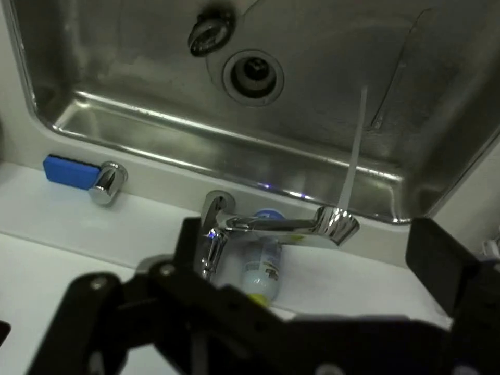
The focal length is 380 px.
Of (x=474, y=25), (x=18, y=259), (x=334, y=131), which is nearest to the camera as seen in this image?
(x=474, y=25)

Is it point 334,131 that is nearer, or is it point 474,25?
point 474,25

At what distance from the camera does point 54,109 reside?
692mm

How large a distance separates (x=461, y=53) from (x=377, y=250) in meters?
0.37

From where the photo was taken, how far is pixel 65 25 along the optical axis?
2.160ft

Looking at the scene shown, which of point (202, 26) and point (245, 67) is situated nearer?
point (202, 26)

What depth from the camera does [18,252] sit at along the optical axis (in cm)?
62.6

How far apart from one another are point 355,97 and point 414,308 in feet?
1.32

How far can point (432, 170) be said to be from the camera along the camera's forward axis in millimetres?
717

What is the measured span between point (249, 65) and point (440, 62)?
0.32 metres

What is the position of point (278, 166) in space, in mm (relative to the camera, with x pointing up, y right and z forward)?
(43, 56, 756)

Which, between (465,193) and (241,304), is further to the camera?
(465,193)

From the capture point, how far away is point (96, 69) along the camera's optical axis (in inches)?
28.56

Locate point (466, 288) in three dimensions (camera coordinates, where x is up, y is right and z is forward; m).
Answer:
(-0.026, 0.056, 0.102)

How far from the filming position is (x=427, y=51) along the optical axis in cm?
62.1

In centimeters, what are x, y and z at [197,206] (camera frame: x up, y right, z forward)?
(-3.9, -10.5, 75.4)

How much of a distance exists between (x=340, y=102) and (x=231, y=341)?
67.8cm

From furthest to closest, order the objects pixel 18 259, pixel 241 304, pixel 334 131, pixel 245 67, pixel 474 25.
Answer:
pixel 334 131 → pixel 245 67 → pixel 18 259 → pixel 474 25 → pixel 241 304

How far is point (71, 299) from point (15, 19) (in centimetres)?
60.9

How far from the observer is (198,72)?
2.347 feet

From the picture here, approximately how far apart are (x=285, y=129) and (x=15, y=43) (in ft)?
1.59

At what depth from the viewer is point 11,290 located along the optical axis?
1.908 feet

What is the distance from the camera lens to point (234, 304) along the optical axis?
0.09 m
